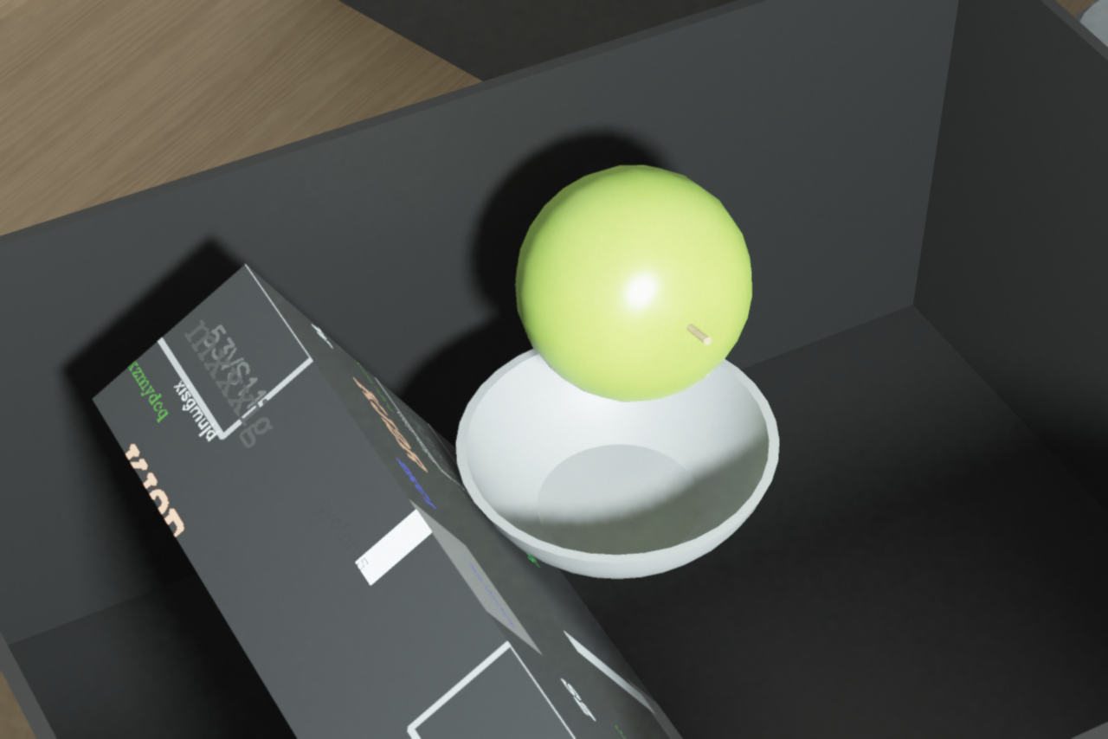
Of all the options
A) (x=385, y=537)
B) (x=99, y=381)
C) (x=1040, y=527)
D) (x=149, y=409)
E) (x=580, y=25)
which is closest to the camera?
(x=385, y=537)

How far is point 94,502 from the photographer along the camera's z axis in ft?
2.883

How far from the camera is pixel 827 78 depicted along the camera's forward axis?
0.924 metres

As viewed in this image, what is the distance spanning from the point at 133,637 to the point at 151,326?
0.120 metres

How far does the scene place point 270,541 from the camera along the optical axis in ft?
2.433

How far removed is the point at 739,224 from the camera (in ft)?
3.117

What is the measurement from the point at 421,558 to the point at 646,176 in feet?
0.539

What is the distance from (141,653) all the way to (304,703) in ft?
0.658

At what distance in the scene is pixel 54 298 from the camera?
32.09 inches

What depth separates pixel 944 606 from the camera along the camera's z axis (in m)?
0.922

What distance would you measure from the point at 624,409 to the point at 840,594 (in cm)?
10.8

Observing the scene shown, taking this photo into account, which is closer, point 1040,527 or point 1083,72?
point 1083,72

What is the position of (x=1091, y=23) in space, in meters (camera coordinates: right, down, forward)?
(0.216, -0.139, 1.105)

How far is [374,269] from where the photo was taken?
0.875 metres

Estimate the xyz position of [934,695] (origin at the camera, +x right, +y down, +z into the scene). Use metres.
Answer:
(0.124, 0.106, 0.894)

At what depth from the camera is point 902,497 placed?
3.142 feet

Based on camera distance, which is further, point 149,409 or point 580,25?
point 580,25
